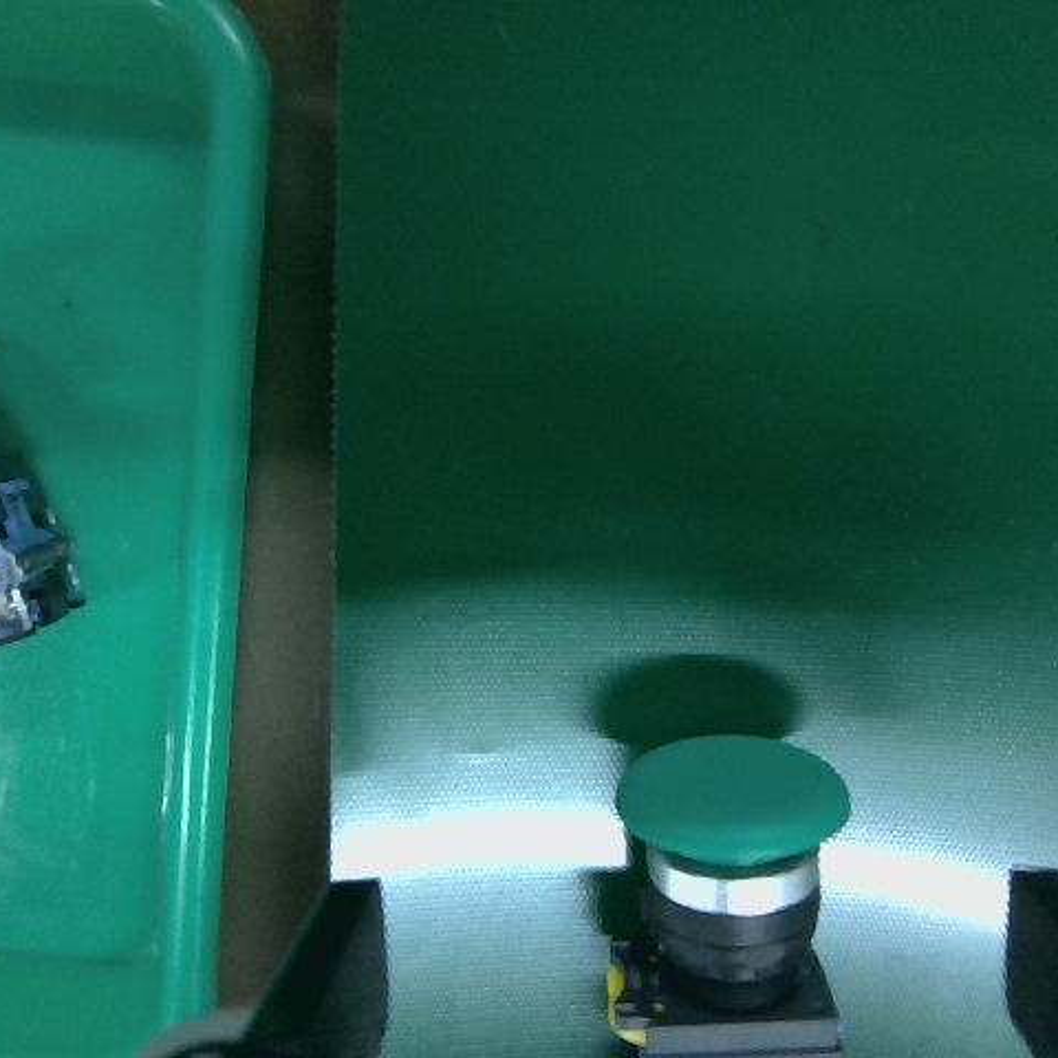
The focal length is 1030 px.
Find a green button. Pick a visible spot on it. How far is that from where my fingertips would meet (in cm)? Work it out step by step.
Where the fingertips would meet: at (688, 898), depth ≈ 16.0 cm
Green button: at (719, 799), depth ≈ 16.8 cm
Ahead = object depth - fingertip depth = 16.8 - 16.0 = 0.8 cm
Right of the fingertips ≈ 0.6 cm
Down from the fingertips ≈ -1.4 cm
Straight-line distance = √(ahead² + right² + down²) = √(0.8² + 0.6² + (-1.4)²) = 1.7 cm
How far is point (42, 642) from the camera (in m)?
0.24
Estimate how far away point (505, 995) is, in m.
0.19
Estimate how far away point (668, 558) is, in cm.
18.3
